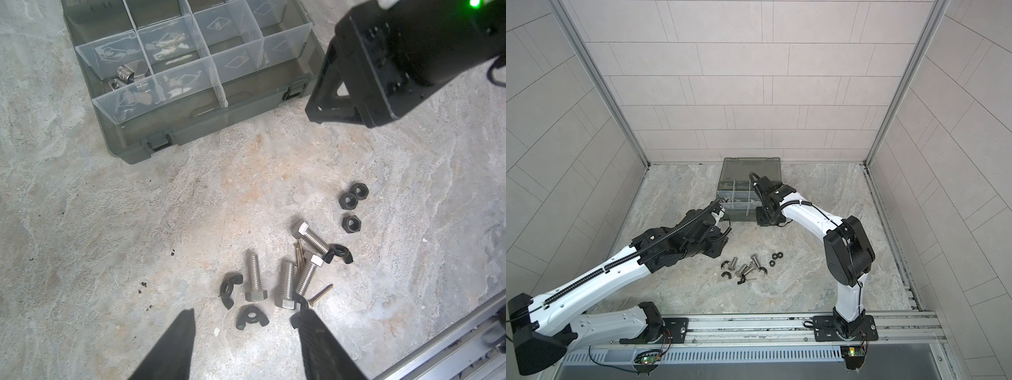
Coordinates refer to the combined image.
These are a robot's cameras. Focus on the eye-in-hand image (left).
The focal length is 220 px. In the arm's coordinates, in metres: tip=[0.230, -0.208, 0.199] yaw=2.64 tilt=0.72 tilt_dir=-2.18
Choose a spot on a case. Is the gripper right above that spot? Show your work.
Case: at (202, 122)
Where the gripper would land: (231, 276)
Error right in the image ~ -0.039 m
Error up in the image ~ 0.170 m
Image right, in the arm's axes = (cos(yaw), sin(yaw)) = (cos(2.64), sin(2.64)) = (-0.877, 0.481)
Image up, in the arm's axes = (-sin(yaw), cos(yaw)) = (-0.481, -0.877)
Move = error right * image right + error up * image up = -0.039 * (-0.877, 0.481) + 0.170 * (-0.481, -0.877) = (-0.048, -0.168) m
Target = tip + move = (0.230, -0.208) + (-0.048, -0.168) = (0.182, -0.376) m
Distance to move = sqrt((-0.048)**2 + (-0.168)**2) = 0.175 m
Lined up (within 0.02 m)? 0.175 >= 0.02, so no
